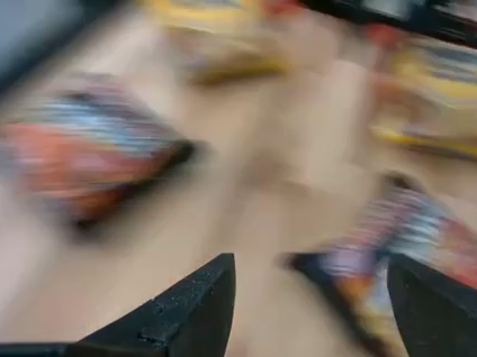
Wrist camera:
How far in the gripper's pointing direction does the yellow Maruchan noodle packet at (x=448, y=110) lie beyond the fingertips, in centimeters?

27.1 cm.

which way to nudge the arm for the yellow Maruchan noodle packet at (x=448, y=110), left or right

Right.

